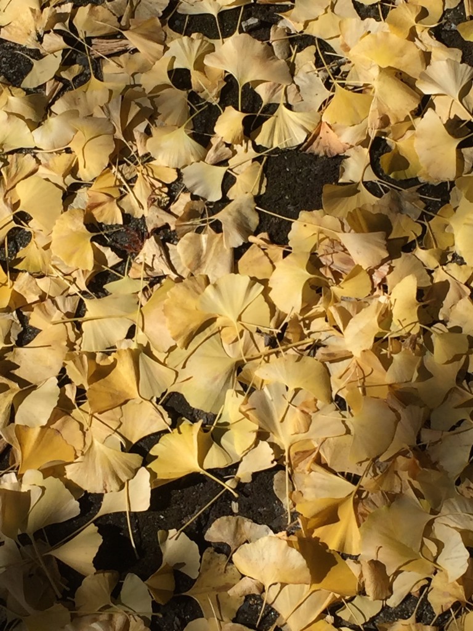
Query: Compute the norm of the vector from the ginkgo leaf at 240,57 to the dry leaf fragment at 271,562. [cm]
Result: 40.0
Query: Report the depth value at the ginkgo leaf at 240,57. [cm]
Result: 80.4
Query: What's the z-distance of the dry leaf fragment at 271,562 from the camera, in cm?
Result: 72.6
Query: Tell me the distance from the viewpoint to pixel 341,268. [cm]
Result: 77.5
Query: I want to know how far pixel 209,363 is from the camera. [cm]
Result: 76.2
